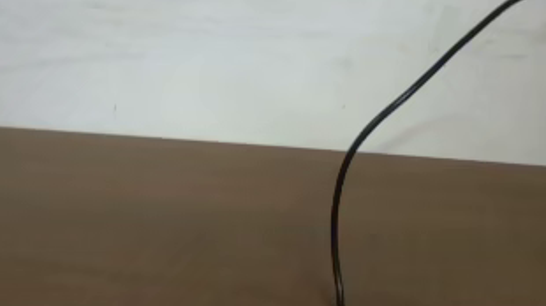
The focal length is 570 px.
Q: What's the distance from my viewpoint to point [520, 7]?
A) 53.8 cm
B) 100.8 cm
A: A
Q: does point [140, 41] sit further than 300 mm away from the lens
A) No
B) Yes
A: B
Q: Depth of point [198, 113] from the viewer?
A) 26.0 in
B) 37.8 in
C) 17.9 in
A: A
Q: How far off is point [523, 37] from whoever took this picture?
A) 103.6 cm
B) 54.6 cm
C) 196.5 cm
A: B
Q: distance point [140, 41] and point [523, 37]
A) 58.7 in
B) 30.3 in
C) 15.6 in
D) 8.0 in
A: C
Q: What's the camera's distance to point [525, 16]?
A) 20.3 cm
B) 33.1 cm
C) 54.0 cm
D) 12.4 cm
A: C
